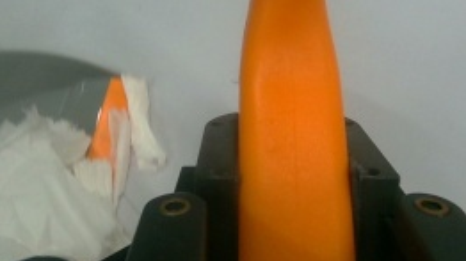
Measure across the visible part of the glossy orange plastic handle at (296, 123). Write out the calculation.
Real size: about 2.3 cm
Edge pixels: (241, 126), (344, 122)
Size in pixels = sqrt((344 - 241)^2 + (126 - 122)^2) = 103 px
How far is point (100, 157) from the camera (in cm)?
20.4
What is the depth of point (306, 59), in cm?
8.9
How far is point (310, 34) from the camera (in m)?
0.09
